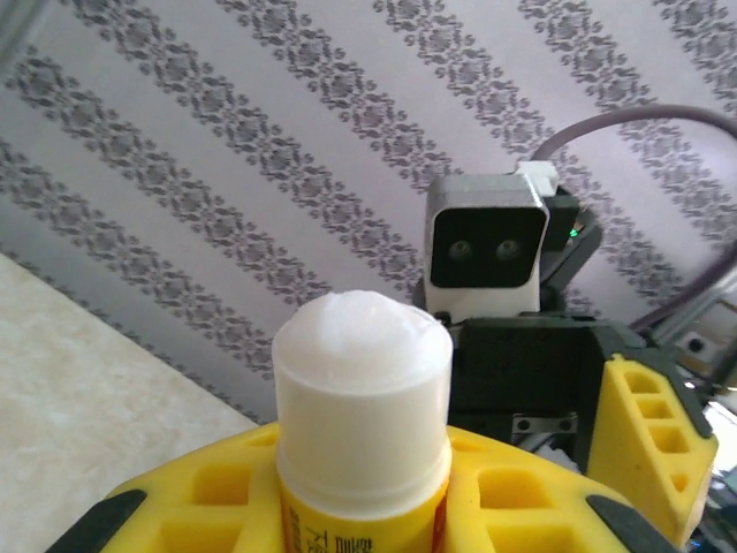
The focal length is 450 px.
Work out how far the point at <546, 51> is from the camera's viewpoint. 24.8 in
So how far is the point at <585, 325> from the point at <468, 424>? 2.7 in
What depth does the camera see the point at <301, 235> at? 27.5 in
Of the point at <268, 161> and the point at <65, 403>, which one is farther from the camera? the point at <268, 161>
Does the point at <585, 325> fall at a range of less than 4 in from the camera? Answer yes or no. no
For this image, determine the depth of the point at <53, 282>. 27.2 in
